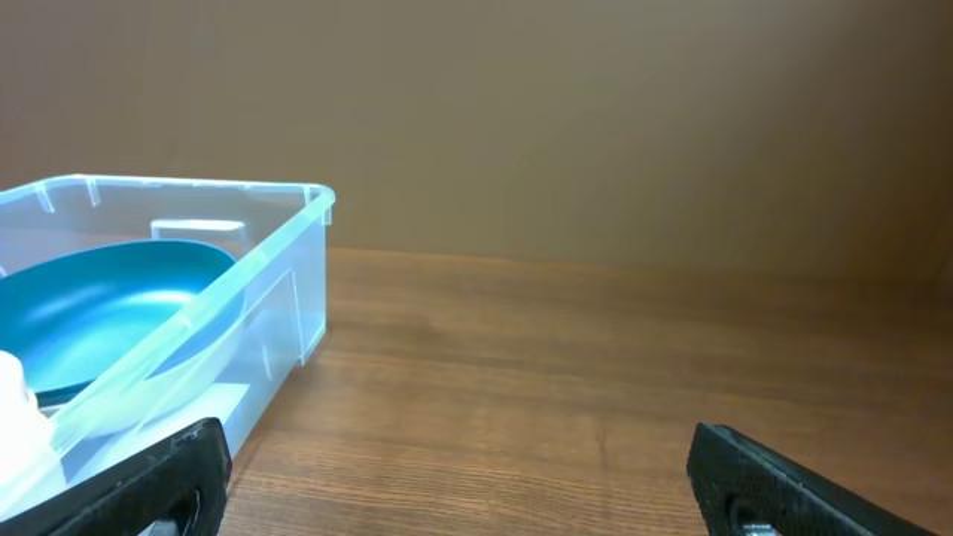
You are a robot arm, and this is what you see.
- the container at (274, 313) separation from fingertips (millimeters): 294
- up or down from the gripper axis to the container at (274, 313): down
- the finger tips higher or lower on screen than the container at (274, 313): lower
